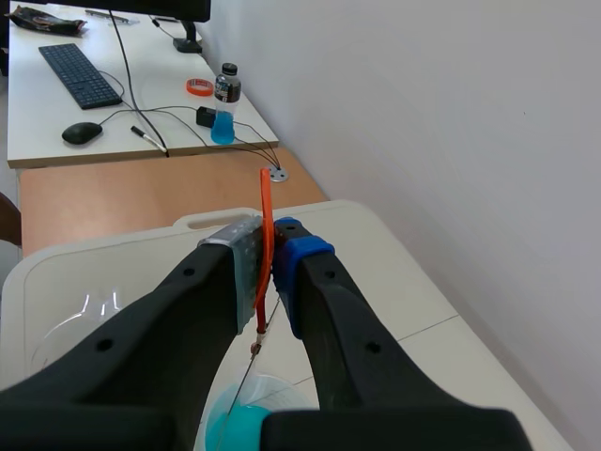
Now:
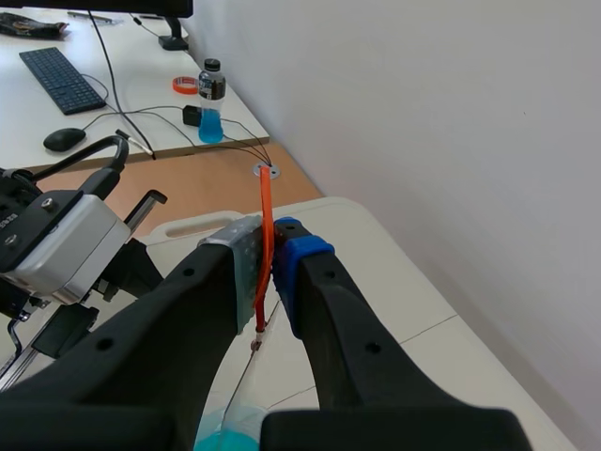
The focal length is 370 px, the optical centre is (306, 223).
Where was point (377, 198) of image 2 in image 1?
[382, 205]
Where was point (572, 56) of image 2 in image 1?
[574, 80]
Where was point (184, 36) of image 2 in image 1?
[198, 39]
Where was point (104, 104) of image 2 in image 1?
[120, 101]
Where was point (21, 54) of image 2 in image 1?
[40, 49]
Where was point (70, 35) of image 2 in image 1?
[88, 32]
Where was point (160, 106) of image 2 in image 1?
[174, 106]
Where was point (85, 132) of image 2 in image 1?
[102, 127]
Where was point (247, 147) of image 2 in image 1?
[257, 149]
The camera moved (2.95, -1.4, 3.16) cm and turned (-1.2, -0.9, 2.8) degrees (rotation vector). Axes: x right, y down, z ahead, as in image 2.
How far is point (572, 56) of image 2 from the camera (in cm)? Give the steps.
Match in image 1: (574, 80)
Lens distortion: small
Corrected for the turn = (574, 80) rotated by (1.2, 0.9, -2.8) degrees = (578, 56)
Shift in x = 578 - 572 = 6 px, too small to triangulate
Depth by eye ~ 44.8 cm
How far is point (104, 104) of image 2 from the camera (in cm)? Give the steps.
Match in image 1: (120, 101)
Lens distortion: small
Corrected for the turn = (120, 101) rotated by (1.2, 0.9, -2.8) degrees = (120, 102)
Shift in x = 120 - 104 = 16 px
Pixels from centre = 120 - 306 = -186 px
Depth = (focal length * move right - pixels from centre * move ahead) / shift = (370 * 2.95 - (-186) * 3.16) / 16 = (1091.5 - (-587.76)) / 16 = 1679.26 / 16 = 105.0 cm
